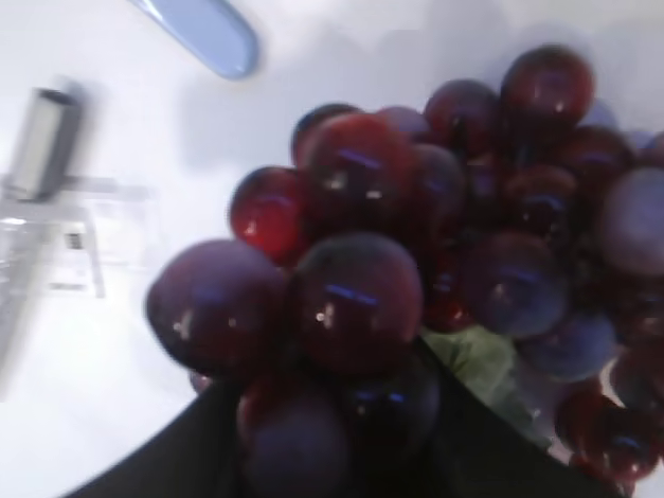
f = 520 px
The point at <594, 136> appears at a camera distance of 12 cm.
Between the point at <549, 15> and the point at <226, 467>, the one that lies farther from the camera is the point at <549, 15>.
Between the point at <253, 436> and the point at <93, 78>, the greater distance from the camera belongs to the point at <93, 78>.
The distance between the lens and the point at <411, 103> is 14 cm.
From where the picture was taken, the point at <456, 443> is about 7 cm away.
